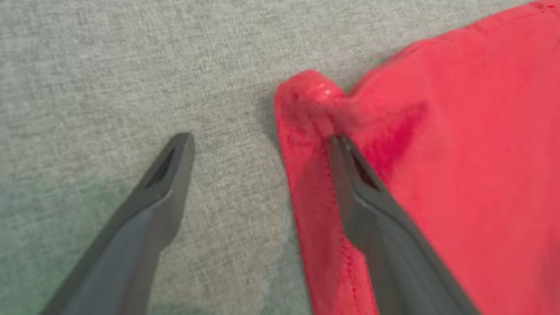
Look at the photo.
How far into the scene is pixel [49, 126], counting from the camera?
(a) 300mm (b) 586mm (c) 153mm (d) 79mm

d

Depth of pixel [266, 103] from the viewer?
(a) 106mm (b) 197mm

a

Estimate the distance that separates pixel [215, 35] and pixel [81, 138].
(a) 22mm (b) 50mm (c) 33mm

b

